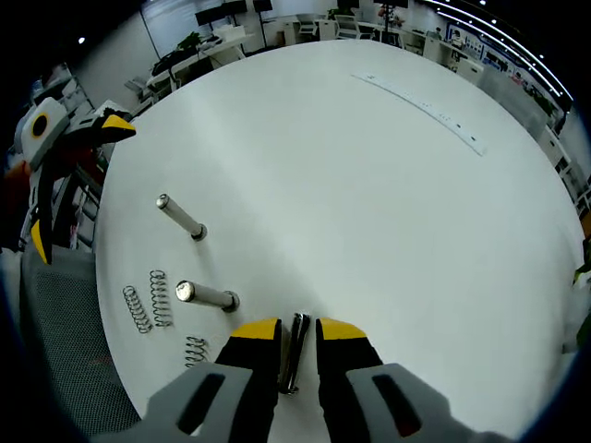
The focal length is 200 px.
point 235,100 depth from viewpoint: 0.288 m.
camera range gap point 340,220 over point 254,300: 0.022 m.
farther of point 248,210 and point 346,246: Point 248,210.
